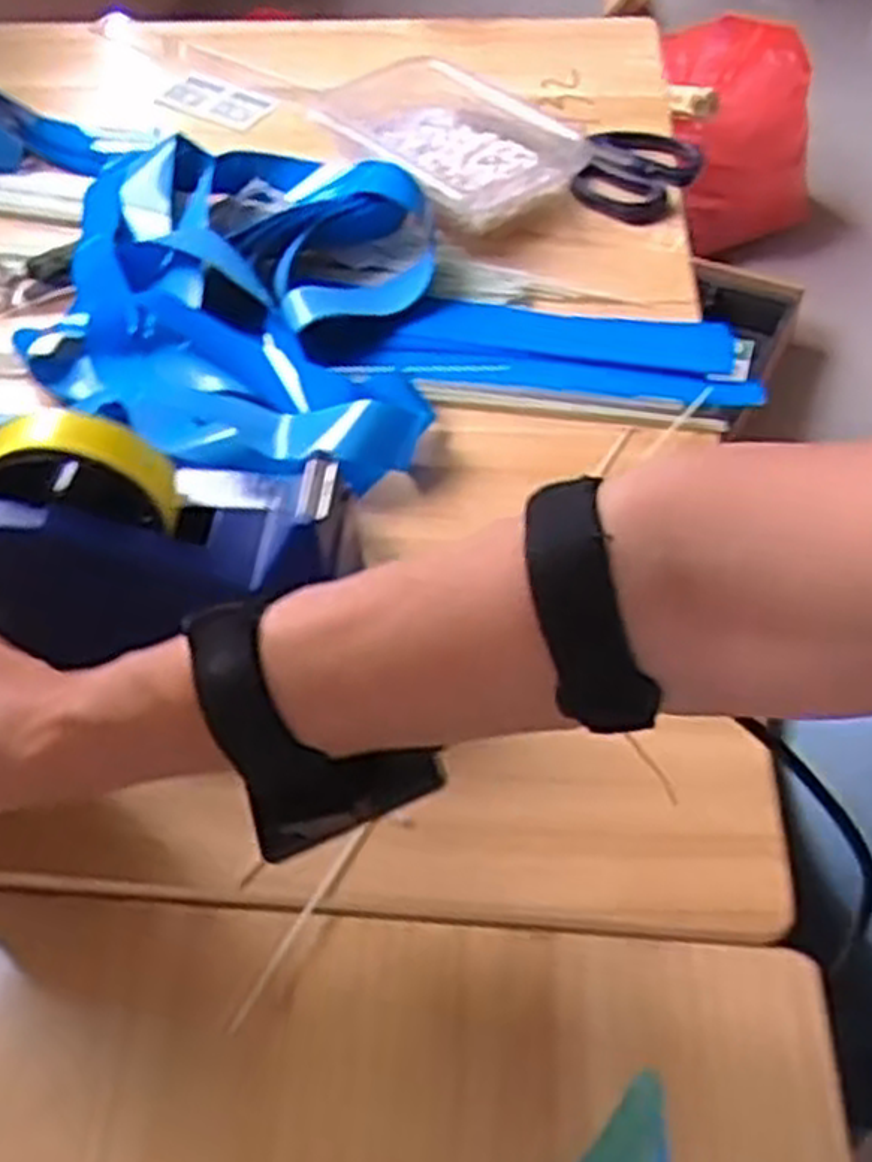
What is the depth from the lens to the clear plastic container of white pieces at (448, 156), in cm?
77.8
